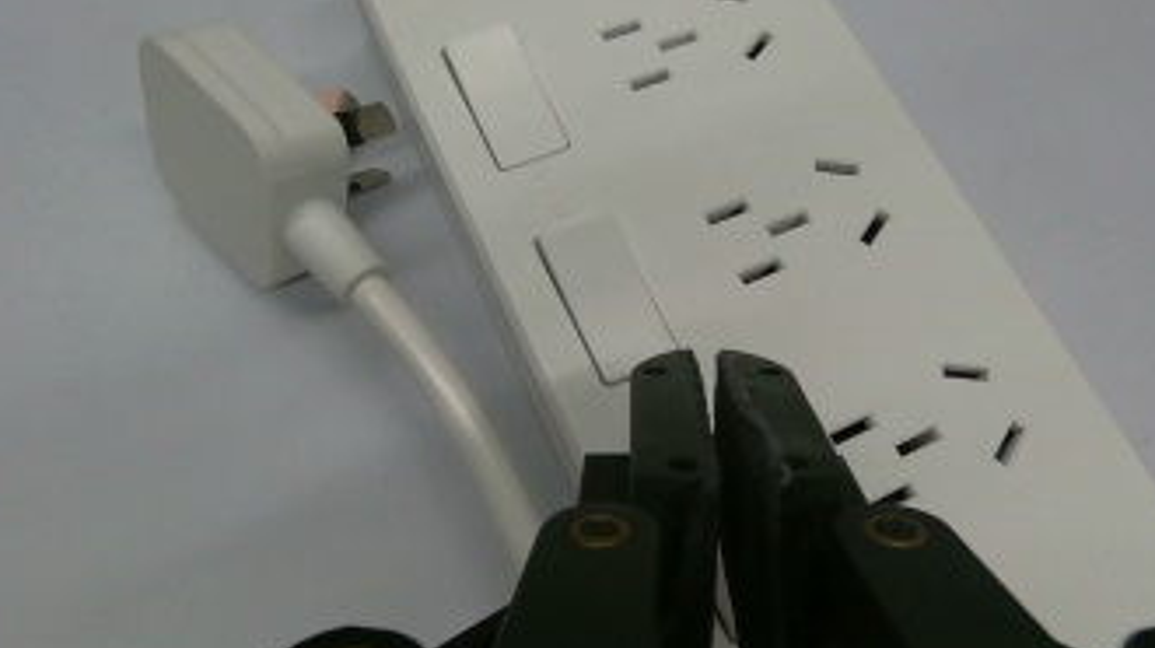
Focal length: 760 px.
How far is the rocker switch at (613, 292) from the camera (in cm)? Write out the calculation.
Actual span ≈ 1.4 cm
Edges: (571, 314), (643, 277)
Span in pixels = √((643 - 571)² + (314 - 277)²) = 81 px
Depth = focal length × actual span / span in pixels = 760 × 1.4 / 81 = 13.1 cm
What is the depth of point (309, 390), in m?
0.143
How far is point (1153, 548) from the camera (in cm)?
11.8
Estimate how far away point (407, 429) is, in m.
0.142
